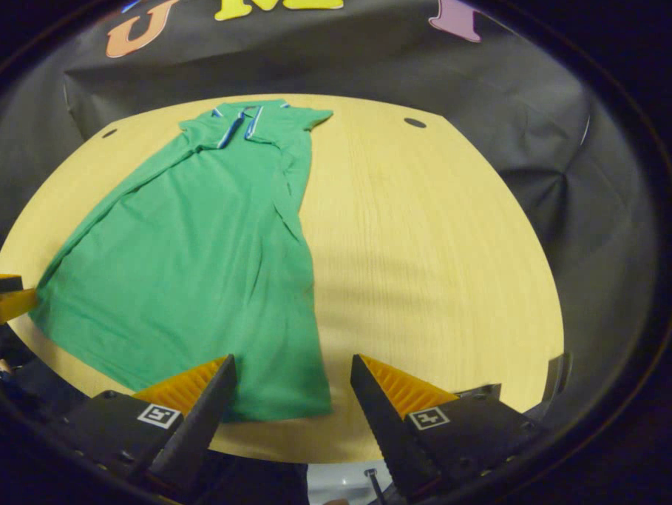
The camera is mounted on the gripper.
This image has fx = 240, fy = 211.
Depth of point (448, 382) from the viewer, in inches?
6.3 inches
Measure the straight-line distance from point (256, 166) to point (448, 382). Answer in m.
0.345 meters
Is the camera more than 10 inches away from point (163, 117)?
yes
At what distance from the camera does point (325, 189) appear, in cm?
26.9 centimeters
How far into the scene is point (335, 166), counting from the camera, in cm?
30.1 centimeters
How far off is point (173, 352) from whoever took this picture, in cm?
13.6 centimeters
